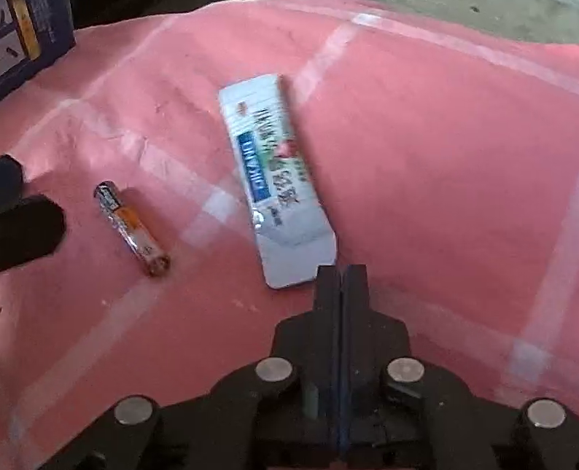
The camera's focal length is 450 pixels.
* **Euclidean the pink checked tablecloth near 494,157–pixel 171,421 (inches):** 4.5
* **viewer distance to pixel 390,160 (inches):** 5.3
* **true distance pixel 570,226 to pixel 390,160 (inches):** 2.3
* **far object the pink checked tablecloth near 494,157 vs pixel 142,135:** pixel 142,135
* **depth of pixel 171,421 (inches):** 3.0
